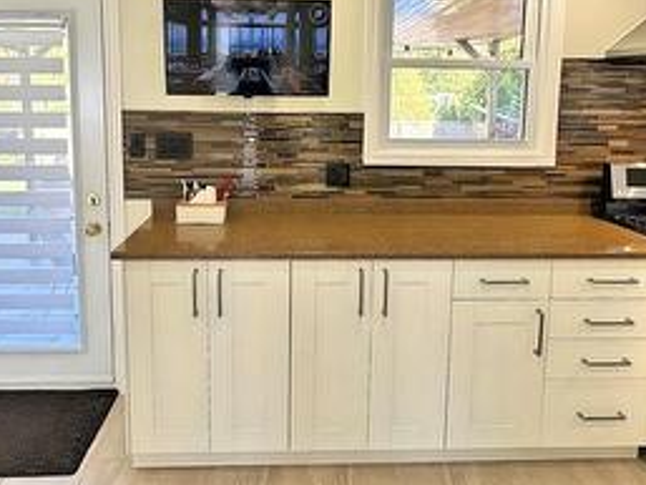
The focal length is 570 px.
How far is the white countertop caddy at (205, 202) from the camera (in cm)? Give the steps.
Edge pixels: (175, 204), (228, 204)
Real size ≈ 24.0 cm
Apparent size = 228 - 175 = 53 px
Depth = focal length * real size / apparent size = 570 * 24.0 / 53 = 258.1 cm
